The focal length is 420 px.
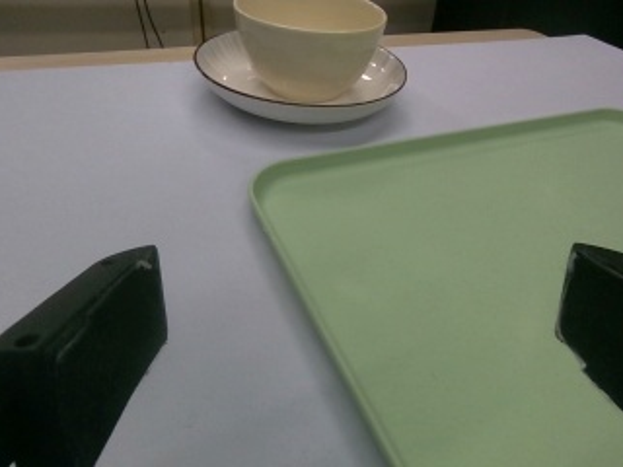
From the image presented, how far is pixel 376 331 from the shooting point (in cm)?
19.7

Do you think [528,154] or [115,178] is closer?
[115,178]

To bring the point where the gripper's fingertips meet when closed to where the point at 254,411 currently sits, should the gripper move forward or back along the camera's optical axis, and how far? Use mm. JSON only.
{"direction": "forward", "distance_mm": 54}

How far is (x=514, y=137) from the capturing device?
34.7 cm

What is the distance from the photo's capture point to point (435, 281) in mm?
224

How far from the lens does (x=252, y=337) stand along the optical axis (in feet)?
0.630

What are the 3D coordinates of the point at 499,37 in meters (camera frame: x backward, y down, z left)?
(-0.630, -0.296, -0.284)

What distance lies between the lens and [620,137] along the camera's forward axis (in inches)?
14.56

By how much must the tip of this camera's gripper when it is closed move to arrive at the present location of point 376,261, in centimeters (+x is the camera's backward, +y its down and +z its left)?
(-11.7, 0.8, -2.4)

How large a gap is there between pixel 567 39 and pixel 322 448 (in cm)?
66.5

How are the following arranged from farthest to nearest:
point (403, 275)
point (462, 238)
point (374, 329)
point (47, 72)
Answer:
point (47, 72) > point (462, 238) > point (403, 275) > point (374, 329)

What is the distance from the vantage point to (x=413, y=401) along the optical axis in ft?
0.570

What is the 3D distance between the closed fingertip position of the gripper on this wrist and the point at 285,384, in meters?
0.088

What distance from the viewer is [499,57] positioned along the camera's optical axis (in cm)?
50.3

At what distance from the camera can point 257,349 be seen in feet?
0.616

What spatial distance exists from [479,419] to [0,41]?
1.528 m

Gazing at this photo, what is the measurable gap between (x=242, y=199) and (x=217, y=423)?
0.460 feet

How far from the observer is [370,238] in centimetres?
24.3

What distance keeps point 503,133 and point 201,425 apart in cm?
31.0

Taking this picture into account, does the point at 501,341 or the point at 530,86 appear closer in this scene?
the point at 501,341

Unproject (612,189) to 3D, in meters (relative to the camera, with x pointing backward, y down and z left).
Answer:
(-0.307, -0.032, -0.222)

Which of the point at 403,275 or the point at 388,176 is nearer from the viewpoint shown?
the point at 403,275

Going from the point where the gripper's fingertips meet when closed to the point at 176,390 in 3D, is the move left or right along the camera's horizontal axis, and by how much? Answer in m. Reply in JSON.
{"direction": "left", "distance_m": 0.066}

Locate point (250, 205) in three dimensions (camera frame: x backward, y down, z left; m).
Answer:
(-0.262, -0.017, 0.038)

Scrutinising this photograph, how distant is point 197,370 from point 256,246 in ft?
0.258

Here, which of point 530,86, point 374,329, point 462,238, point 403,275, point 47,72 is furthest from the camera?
point 530,86

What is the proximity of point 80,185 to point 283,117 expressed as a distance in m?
0.143
